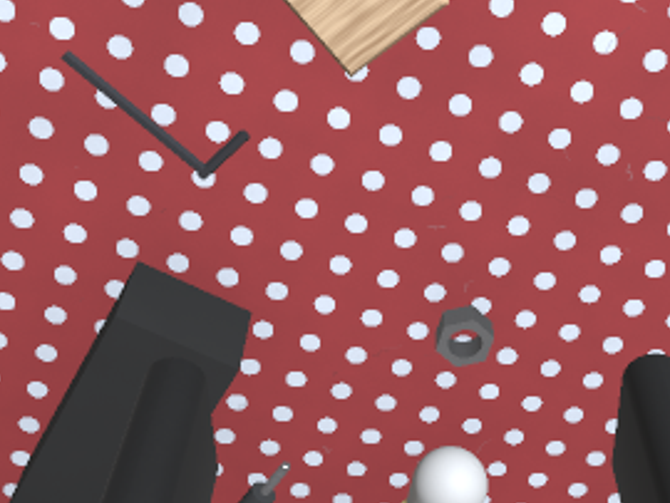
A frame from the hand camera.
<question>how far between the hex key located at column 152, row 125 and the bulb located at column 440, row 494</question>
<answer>17.4 cm</answer>
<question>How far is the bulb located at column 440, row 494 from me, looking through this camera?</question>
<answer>39.4 cm</answer>
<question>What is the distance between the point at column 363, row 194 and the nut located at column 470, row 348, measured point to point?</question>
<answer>7.4 cm</answer>
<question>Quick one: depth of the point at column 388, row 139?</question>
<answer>34.8 cm</answer>
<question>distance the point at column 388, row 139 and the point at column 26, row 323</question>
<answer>15.3 cm</answer>
